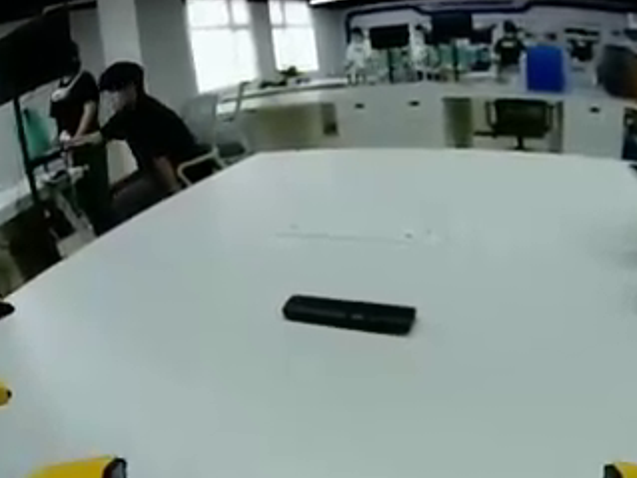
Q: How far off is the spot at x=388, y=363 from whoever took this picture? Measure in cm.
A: Depth: 38.5 cm.
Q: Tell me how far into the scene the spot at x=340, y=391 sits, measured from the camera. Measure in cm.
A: I'd say 36.1 cm.
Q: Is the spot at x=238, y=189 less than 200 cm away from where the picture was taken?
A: yes
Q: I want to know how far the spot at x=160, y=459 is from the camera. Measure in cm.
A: Looks like 31.0 cm.
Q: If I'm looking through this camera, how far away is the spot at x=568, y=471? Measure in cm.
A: Estimated at 23.3 cm.
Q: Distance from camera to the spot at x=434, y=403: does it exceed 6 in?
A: yes
